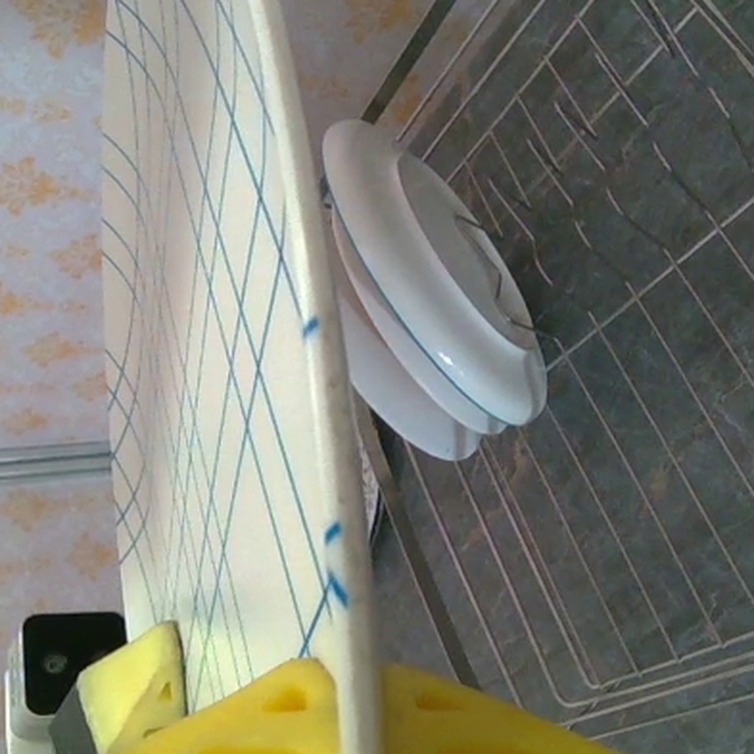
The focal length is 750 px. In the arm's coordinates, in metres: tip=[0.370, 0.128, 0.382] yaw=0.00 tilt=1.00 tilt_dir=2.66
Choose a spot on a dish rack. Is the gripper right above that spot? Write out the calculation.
Dish rack: at (706, 350)
Spot straight below the gripper: right of the image
Gap right in the image ~ -0.165 m
Gap up in the image ~ 0.059 m
Image right, in the arm's axes = (cos(yaw), sin(yaw)) = (cos(0.00), sin(0.00)) = (1.000, 0.000)
Image up, in the arm's axes = (-sin(yaw), cos(yaw)) = (0.000, 1.000)
Move = gap right * image right + gap up * image up = -0.165 * (1.000, 0.000) + 0.059 * (0.000, 1.000) = (-0.165, 0.059) m
Target = tip + move = (0.370, 0.128) + (-0.165, 0.059) = (0.205, 0.187) m
Length of the move = sqrt((-0.165)**2 + 0.059**2) = 0.175 m
Lined up (within 0.02 m)? 0.175 >= 0.02, so no
